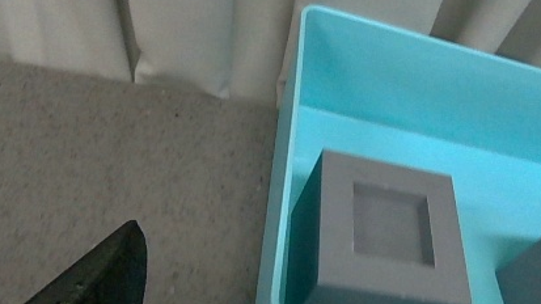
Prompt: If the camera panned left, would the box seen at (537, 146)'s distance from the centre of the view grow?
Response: yes

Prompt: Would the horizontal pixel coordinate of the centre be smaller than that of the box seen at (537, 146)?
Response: yes

